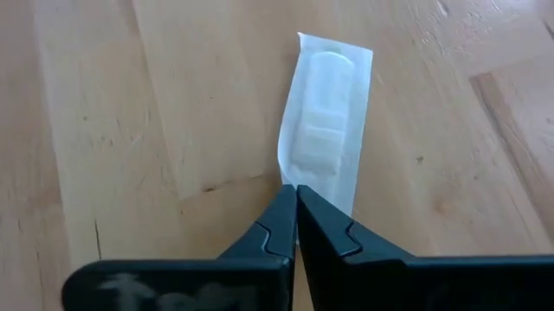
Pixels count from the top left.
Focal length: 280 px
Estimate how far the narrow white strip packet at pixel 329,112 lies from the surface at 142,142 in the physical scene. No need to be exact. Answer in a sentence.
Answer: The vector from the surface at 142,142 to the narrow white strip packet at pixel 329,112 has a length of 6 cm.
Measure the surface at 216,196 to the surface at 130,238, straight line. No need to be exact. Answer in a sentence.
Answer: The actual distance between the surface at 216,196 and the surface at 130,238 is close to 3 cm.
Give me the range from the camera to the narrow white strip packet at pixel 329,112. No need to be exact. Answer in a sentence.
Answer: The camera sees the narrow white strip packet at pixel 329,112 at a depth of 10 cm.
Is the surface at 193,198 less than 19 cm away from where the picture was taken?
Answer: Yes
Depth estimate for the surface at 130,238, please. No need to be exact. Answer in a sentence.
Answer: The camera depth at the surface at 130,238 is 9 cm.
